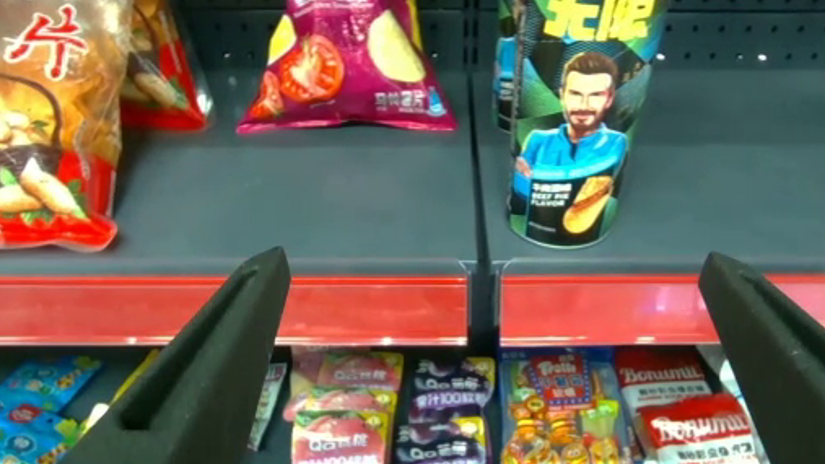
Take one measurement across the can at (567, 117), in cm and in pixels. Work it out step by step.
Actual size ≈ 6.1 cm
Endpoints: (512, 116), (637, 119)
Apparent size = sqrt((637 - 512)^2 + (119 - 116)^2) = 125 px
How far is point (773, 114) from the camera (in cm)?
44.2
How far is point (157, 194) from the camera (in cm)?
34.7
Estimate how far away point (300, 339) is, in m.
0.290
